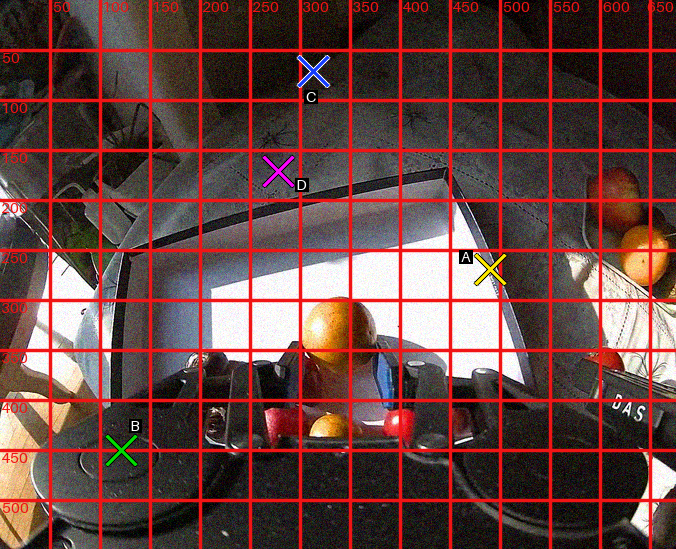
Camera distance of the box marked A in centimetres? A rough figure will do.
~21 cm
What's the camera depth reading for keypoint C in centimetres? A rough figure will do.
~45 cm
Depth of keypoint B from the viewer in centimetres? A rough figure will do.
~5 cm
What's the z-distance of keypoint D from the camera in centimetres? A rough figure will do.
~33 cm
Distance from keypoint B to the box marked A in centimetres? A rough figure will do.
~23 cm
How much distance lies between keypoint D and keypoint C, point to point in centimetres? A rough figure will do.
~26 cm
